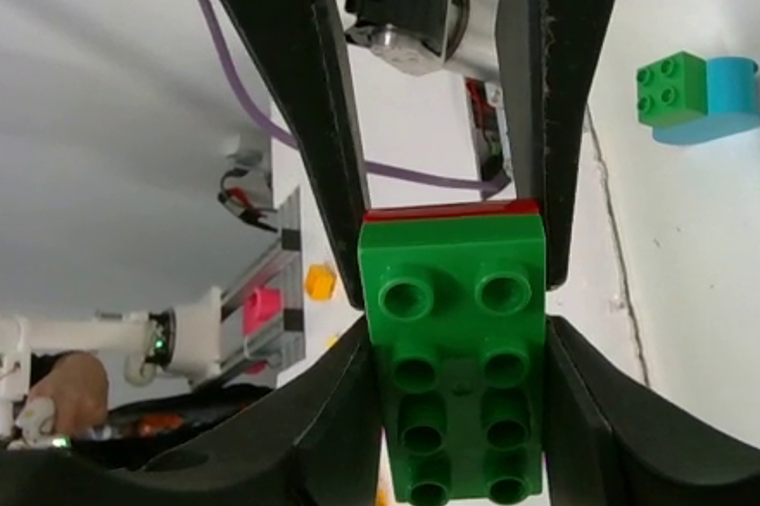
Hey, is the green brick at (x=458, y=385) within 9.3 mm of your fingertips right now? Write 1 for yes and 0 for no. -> 0
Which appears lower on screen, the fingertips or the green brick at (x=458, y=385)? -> the green brick at (x=458, y=385)
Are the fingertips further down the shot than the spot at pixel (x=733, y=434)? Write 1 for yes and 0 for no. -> 0
